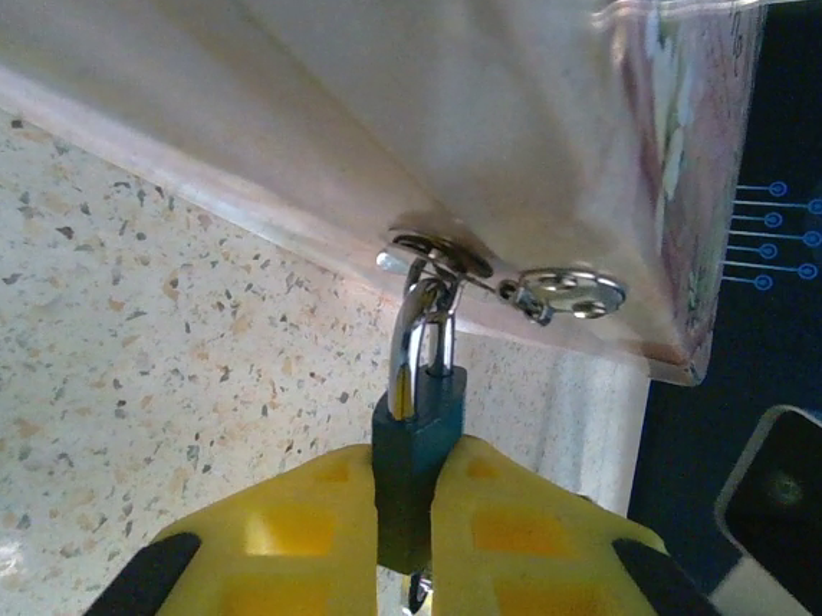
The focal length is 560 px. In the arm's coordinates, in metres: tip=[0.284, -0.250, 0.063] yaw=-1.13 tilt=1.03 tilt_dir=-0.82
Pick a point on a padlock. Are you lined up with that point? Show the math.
Padlock: pixel (418, 422)
Where the gripper would land if lowered straight down: (201, 402)
Gap right in the picture ≈ -0.007 m, ignoring height (the point only appears right of the landing spot because of the viewpoint)
Gap up in the picture ≈ 0.014 m, ignoring height (the point only appears below the landing spot because of the viewpoint)
Picture right, in the arm's axes = (cos(yaw), sin(yaw)) = (cos(-1.13), sin(-1.13)) = (0.427, -0.904)
Picture up, in the arm's axes = (-sin(yaw), cos(yaw)) = (0.904, 0.427)
Move = gap right × picture right + gap up × picture up = -0.007 × (0.427, -0.904) + 0.014 × (0.904, 0.427) = (0.010, 0.012) m
Target = tip + move = (0.284, -0.250) + (0.010, 0.012) = (0.294, -0.238) m
Distance to move = √(0.010² + 0.012²) = 0.016 m
Lined up (within 0.02 m)? 0.016 < 0.02, so yes
